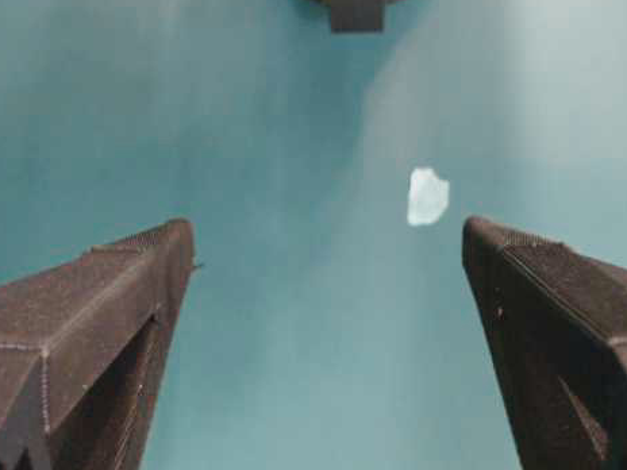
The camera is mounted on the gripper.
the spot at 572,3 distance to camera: 28.1 cm
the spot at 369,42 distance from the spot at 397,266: 7.6 cm
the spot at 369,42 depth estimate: 28.1 cm
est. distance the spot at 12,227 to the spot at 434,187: 13.2 cm
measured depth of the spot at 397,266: 26.1 cm
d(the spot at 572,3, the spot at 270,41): 10.1 cm
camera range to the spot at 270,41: 28.3 cm
